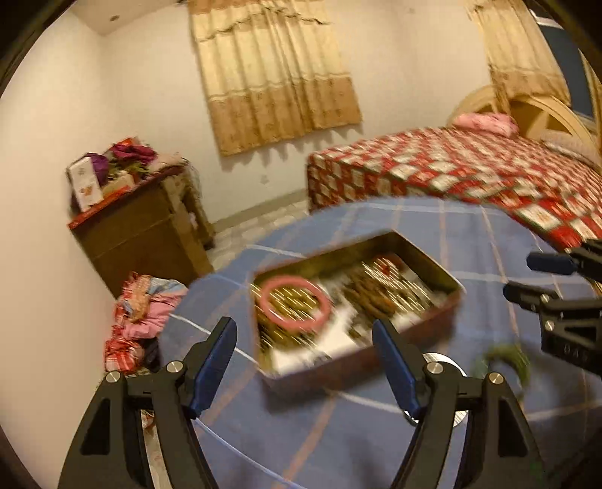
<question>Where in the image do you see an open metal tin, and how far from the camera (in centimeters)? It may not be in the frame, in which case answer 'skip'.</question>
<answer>[430, 263], 23.0 cm</answer>
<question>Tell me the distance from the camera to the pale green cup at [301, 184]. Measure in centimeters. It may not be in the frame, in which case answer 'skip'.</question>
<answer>skip</answer>
